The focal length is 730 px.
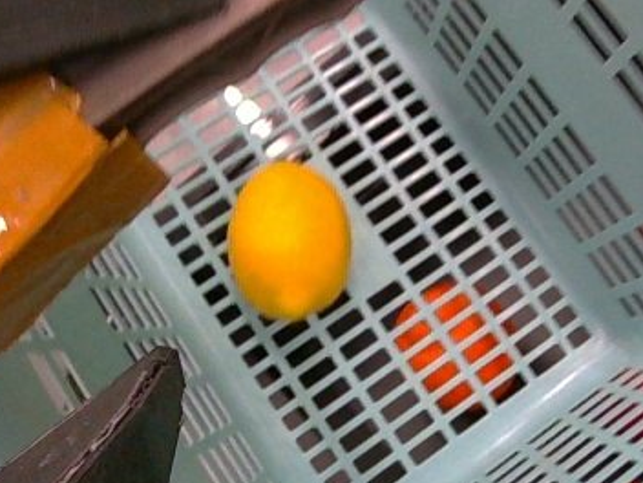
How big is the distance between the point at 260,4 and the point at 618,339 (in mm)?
346

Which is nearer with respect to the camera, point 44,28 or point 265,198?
point 44,28

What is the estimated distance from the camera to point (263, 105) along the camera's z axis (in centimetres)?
44.0

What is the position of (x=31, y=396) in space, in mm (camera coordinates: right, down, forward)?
(-92, 50, 249)

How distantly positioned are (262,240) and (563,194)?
15.9cm

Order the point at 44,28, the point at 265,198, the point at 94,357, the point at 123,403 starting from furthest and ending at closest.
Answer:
1. the point at 265,198
2. the point at 94,357
3. the point at 44,28
4. the point at 123,403

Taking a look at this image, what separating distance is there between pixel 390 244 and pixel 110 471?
0.349 m

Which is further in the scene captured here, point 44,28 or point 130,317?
point 130,317

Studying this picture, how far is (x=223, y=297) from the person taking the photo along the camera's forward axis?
42.5 cm

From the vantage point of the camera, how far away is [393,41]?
0.439 meters

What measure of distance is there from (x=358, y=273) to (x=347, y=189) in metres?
0.050

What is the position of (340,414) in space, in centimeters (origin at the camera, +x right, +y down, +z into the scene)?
(1.2, 9.8, 41.8)

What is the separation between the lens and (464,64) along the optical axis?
38.7 cm

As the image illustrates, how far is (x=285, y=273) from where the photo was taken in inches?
14.87

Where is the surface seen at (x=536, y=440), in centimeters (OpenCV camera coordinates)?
(11.4, 10.5, 37.8)

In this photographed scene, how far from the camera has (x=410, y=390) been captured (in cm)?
41.6

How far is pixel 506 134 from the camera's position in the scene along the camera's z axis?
390 millimetres

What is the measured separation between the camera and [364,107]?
438 millimetres

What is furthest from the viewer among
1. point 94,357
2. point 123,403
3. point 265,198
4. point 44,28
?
point 265,198

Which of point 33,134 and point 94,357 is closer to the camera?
point 33,134

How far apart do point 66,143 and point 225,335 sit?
30.3 cm

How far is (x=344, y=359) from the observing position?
41.7 cm

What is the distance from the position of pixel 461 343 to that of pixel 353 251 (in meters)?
0.081
